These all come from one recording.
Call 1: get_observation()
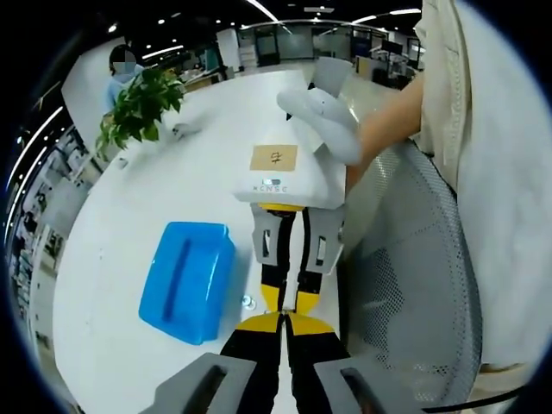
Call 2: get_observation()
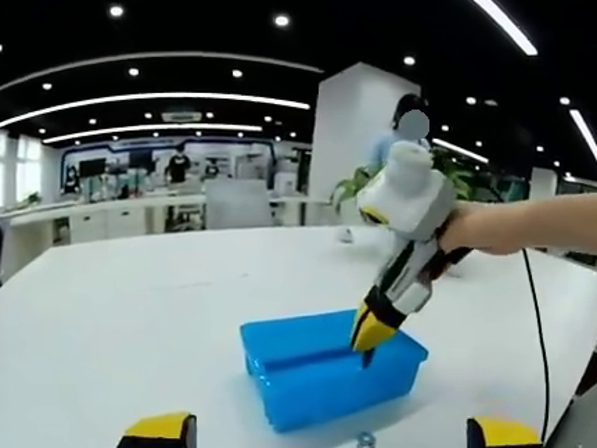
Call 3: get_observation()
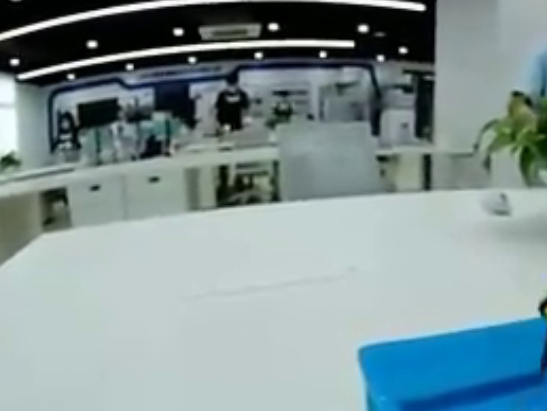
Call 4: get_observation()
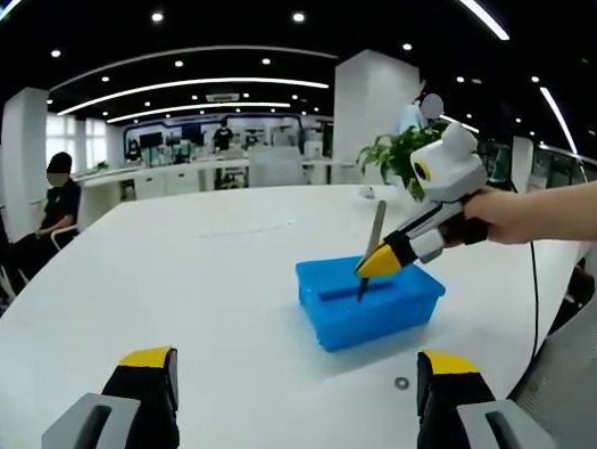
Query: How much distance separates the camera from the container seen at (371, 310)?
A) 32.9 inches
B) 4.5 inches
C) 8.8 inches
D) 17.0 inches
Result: C)
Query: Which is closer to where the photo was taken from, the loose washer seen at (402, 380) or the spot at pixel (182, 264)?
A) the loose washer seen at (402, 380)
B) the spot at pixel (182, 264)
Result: A)
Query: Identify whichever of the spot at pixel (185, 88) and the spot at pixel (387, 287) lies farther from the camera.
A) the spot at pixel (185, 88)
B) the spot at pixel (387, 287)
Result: A)
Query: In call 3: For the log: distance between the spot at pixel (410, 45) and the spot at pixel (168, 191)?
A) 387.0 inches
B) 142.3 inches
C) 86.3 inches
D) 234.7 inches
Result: B)
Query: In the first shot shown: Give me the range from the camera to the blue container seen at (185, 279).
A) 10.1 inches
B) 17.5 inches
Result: A)
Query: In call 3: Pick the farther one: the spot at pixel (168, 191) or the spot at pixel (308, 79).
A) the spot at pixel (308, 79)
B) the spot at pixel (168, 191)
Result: A)
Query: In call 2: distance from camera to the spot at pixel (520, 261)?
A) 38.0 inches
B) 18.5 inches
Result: A)
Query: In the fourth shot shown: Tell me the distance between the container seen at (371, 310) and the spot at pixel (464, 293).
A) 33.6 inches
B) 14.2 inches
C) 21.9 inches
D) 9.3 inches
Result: D)
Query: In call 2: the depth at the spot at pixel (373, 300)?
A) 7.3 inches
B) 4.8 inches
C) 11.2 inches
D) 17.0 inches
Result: C)
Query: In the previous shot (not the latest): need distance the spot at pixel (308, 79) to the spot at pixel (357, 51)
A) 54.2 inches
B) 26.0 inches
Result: B)
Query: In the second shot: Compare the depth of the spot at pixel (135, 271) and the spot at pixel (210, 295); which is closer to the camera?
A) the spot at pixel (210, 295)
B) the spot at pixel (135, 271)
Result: A)
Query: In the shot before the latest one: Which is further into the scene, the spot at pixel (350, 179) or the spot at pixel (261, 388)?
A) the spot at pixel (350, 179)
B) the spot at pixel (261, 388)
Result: A)
